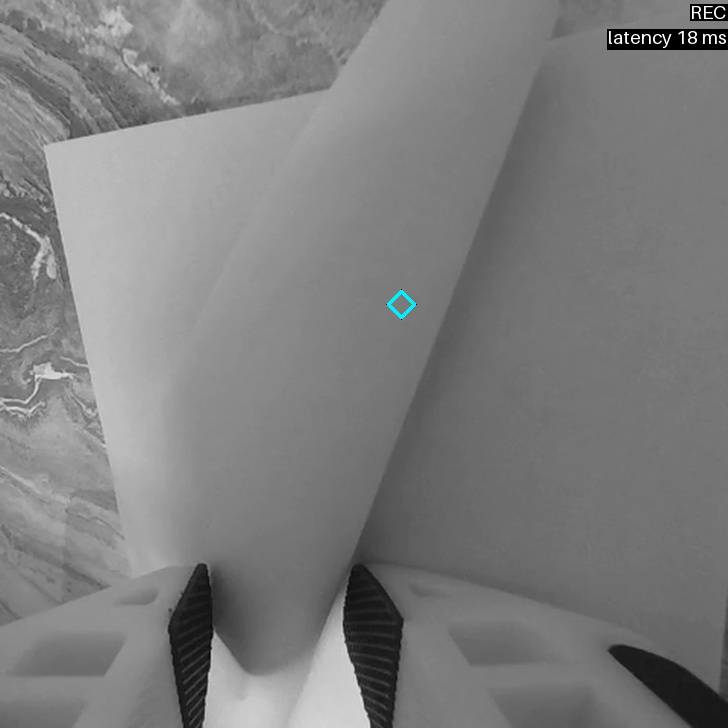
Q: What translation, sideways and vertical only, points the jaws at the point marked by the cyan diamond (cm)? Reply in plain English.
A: Correction is 1.4 cm to the right and 4.6 cm up.
